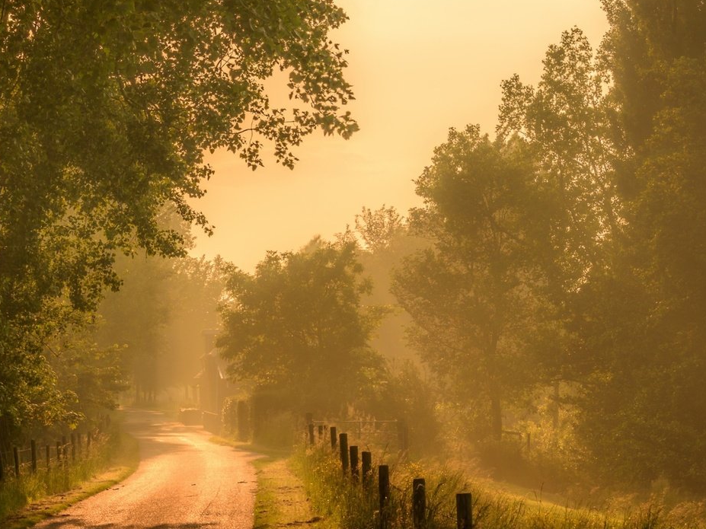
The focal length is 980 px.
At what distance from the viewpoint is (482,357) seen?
54754mm

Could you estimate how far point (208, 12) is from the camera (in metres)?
16.9

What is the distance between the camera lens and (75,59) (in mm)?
16502

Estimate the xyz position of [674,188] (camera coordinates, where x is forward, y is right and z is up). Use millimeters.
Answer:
(35813, 11335, 2694)

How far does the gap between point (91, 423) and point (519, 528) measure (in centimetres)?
3944

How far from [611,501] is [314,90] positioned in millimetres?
11275

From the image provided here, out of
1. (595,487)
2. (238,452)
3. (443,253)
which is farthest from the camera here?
(443,253)

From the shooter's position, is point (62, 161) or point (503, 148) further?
point (503, 148)

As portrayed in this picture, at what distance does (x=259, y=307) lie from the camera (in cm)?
5474

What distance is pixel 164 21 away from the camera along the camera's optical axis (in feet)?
54.2

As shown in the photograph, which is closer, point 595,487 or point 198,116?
point 198,116

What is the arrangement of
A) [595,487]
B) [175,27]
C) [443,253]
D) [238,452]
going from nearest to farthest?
1. [175,27]
2. [595,487]
3. [238,452]
4. [443,253]

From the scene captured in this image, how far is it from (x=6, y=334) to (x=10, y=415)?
268 inches

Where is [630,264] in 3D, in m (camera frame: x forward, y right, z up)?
(41.18, 11.29, -0.01)

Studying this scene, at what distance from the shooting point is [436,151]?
2195 inches

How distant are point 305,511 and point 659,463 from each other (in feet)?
66.7

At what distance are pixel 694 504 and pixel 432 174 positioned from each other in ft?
114

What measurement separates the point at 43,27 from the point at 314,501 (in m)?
10.7

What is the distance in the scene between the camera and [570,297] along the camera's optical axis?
43.1 metres

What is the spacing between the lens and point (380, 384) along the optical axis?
5128 cm

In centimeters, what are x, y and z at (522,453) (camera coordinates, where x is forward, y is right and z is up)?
(4880, 827, -925)

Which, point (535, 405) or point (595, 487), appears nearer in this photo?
point (595, 487)

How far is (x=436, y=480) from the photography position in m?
18.5
